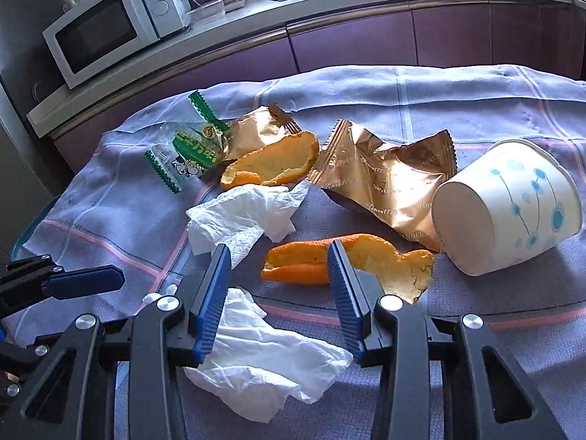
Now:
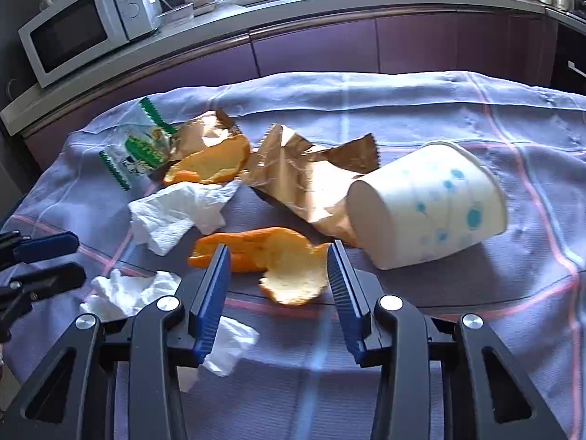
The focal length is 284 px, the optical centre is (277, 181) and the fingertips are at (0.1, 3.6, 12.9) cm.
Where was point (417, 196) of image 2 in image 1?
[512, 197]
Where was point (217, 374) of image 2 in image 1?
[306, 401]
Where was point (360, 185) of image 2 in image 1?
[456, 187]
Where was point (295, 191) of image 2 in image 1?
[373, 193]
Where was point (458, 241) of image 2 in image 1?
[544, 243]
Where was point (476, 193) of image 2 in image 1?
[558, 194]
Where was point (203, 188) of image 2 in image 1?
[271, 191]
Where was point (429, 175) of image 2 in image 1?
[517, 175]
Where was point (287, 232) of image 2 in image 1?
[372, 238]
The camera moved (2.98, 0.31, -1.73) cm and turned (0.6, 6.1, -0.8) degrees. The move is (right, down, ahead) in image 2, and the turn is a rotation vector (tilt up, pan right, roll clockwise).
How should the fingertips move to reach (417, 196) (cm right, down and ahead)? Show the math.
In image 1: (512, 197)
Lens distortion: too large to triangulate
Depth by eye: about 12.6 cm
Right of the camera: about 6.8 cm
Down from the camera: about 0.7 cm
Offset = (right, down, depth) - fingertips = (6.8, 0.7, 12.6) - (0.1, 3.6, 12.9) = (6.7, -2.9, -0.3) cm
Between the fingers? no
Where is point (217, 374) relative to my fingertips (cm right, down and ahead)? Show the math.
In image 1: (306, 401)
Lens distortion: too large to triangulate
Depth by eye: about 11.3 cm
Right of the camera: about -2.9 cm
Down from the camera: about 9.4 cm
Offset = (right, down, depth) - fingertips = (-2.9, 9.4, 11.3) - (0.1, 3.6, 12.9) = (-3.0, 5.8, -1.6) cm
Between the fingers? no
